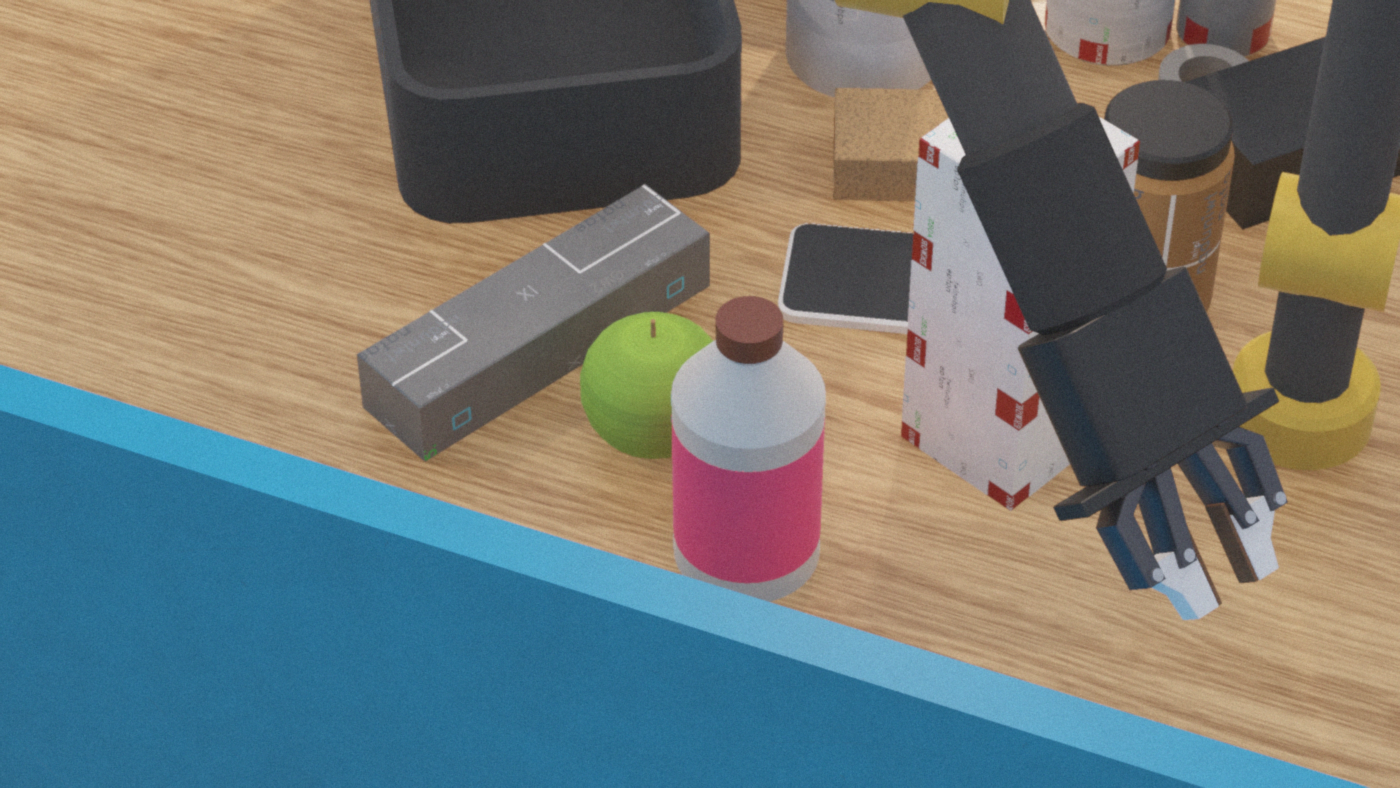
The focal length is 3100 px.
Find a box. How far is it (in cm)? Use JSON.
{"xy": [531, 321], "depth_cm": 152.3}
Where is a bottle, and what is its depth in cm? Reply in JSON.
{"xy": [748, 456], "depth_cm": 137.4}
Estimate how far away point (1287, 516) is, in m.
1.483
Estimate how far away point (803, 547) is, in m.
1.434
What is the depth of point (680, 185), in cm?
163.8
